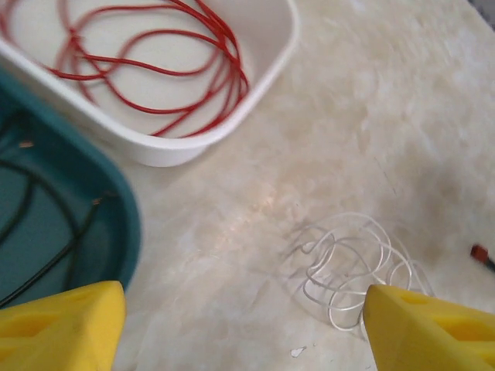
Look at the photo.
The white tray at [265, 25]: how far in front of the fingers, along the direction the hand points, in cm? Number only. 18.9
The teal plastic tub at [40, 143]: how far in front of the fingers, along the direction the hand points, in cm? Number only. 9.6
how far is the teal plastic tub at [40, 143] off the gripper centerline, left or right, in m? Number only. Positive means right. -0.117
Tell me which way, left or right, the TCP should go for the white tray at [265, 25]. right
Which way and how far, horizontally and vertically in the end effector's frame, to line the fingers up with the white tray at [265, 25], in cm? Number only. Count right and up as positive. (1.5, 8.2)
